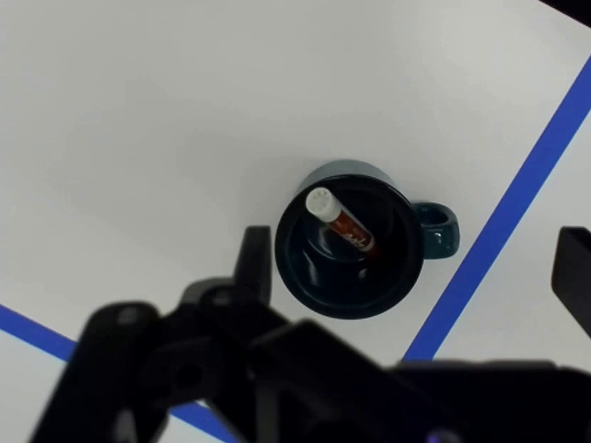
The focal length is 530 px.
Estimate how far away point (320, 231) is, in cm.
40.8
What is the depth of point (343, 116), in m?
0.438
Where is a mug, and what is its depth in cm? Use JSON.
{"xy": [347, 284], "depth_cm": 39.2}
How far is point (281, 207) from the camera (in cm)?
45.8
